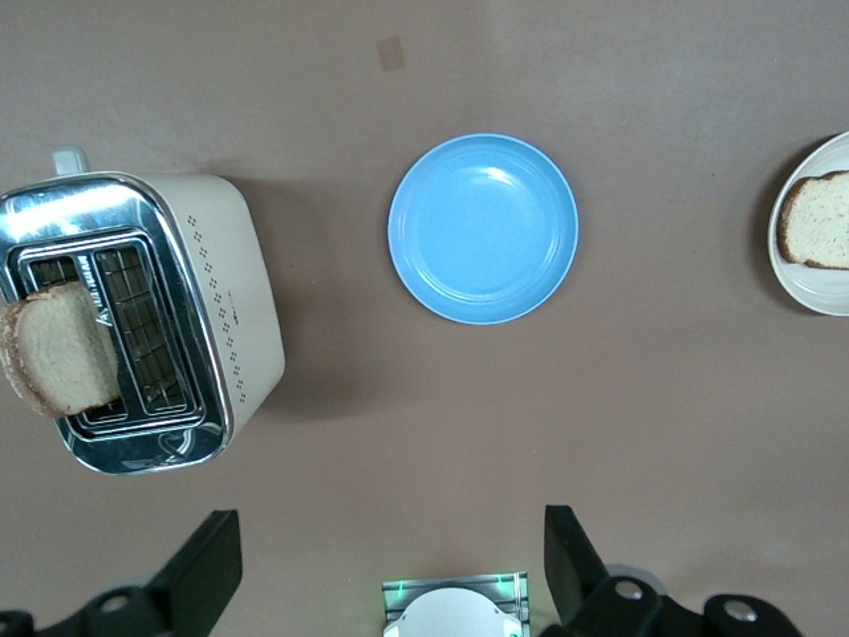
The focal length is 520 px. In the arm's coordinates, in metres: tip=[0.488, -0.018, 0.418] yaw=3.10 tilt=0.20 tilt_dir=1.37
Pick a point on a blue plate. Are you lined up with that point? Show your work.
Blue plate: at (484, 212)
Where the gripper would land: (430, 273)
Offset right in the image ≈ 0.059 m
Offset up in the image ≈ 0.063 m
Image right, in the arm's axes = (cos(yaw), sin(yaw)) = (cos(3.10), sin(3.10)) = (-0.999, 0.042)
Image up, in the arm's axes = (-sin(yaw), cos(yaw)) = (-0.042, -0.999)
Move = offset right × image right + offset up × image up = 0.059 × (-0.999, 0.042) + 0.063 × (-0.042, -0.999) = (-0.062, -0.060) m
Target = tip + move = (0.488, -0.018) + (-0.062, -0.060) = (0.426, -0.078) m
Length of the move = √((-0.062)² + (-0.060)²) = 0.086 m
Lined up (within 0.02 m)? 0.086 ≥ 0.02, so no
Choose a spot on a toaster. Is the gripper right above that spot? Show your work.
Toaster: at (161, 246)
Where the gripper would land: (430, 273)
Offset right in the image ≈ -0.199 m
Offset up in the image ≈ 0.057 m
Image right, in the arm's axes = (cos(yaw), sin(yaw)) = (cos(3.10), sin(3.10)) = (-0.999, 0.042)
Image up, in the arm's axes = (-sin(yaw), cos(yaw)) = (-0.042, -0.999)
Move = offset right × image right + offset up × image up = -0.199 × (-0.999, 0.042) + 0.057 × (-0.042, -0.999) = (0.196, -0.065) m
Target = tip + move = (0.488, -0.018) + (0.196, -0.065) = (0.684, -0.083) m
Length of the move = √(0.196² + (-0.065)²) = 0.206 m
Lined up (within 0.02 m)? 0.206 ≥ 0.02, so no
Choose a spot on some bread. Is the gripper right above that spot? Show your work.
Bread: at (57, 352)
Where the gripper would land: (430, 273)
Offset right in the image ≈ -0.278 m
Offset up in the image ≈ -0.019 m
Image right, in the arm's axes = (cos(yaw), sin(yaw)) = (cos(3.10), sin(3.10)) = (-0.999, 0.042)
Image up, in the arm's axes = (-sin(yaw), cos(yaw)) = (-0.042, -0.999)
Move = offset right × image right + offset up × image up = -0.278 × (-0.999, 0.042) + (-0.019) × (-0.042, -0.999) = (0.279, 0.007) m
Target = tip + move = (0.488, -0.018) + (0.279, 0.007) = (0.767, -0.011) m
Length of the move = √(0.279² + 0.007²) = 0.279 m
Lined up (within 0.02 m)? 0.279 ≥ 0.02, so no
